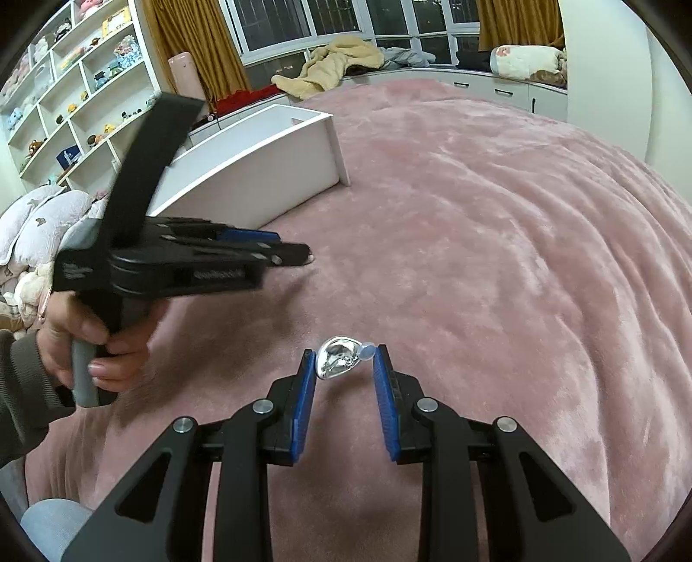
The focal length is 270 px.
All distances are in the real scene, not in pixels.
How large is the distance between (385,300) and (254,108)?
5.878ft

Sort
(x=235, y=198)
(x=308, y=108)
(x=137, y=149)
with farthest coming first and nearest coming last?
(x=308, y=108) > (x=235, y=198) > (x=137, y=149)

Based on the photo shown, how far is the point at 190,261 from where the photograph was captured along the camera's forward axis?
0.351ft

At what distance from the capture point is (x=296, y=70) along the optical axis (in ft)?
5.71

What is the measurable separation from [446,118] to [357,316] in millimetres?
482

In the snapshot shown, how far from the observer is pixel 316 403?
0.14 m

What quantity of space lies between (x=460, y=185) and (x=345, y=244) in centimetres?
15.0

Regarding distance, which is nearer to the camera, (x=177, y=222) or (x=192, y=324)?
(x=177, y=222)

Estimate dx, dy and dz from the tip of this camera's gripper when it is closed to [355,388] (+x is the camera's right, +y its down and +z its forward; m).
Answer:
(0.004, 0.021, 0.015)

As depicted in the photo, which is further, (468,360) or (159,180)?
(468,360)

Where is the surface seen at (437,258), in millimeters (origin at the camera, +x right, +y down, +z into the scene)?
(70, -22, 197)

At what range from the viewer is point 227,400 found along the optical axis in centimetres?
15.6

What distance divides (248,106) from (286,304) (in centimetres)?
176.8

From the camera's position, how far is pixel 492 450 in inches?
2.35

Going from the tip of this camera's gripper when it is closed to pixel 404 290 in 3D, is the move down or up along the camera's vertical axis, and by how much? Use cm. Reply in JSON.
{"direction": "up", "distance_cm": 3.4}

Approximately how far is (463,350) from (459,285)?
2.06 inches

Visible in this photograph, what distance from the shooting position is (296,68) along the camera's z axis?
1.73 m

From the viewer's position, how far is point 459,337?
14.8 cm

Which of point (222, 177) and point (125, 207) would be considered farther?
point (222, 177)

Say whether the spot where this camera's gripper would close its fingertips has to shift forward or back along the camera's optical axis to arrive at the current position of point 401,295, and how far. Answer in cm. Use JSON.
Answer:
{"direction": "forward", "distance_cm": 5.4}

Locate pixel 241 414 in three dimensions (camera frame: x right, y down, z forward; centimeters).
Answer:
(-3.3, 4.0, 7.2)

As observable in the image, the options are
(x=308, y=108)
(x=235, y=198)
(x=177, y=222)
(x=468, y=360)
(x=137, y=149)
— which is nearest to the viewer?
(x=137, y=149)

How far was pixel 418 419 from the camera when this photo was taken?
0.07 metres

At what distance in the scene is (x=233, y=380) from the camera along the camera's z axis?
0.547 ft

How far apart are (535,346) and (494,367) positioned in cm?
3.2

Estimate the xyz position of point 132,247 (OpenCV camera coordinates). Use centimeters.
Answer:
(-10.2, -1.9, 9.5)

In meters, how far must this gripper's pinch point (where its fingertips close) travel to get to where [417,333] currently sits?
0.05
